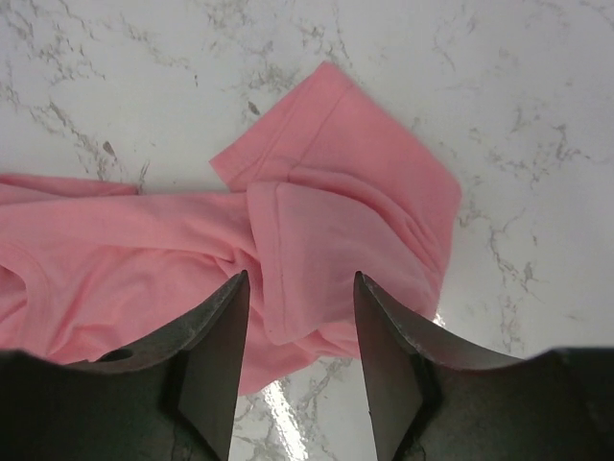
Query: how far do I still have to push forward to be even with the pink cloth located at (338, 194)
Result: 11.1 cm.
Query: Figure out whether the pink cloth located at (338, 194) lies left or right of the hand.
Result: Right.
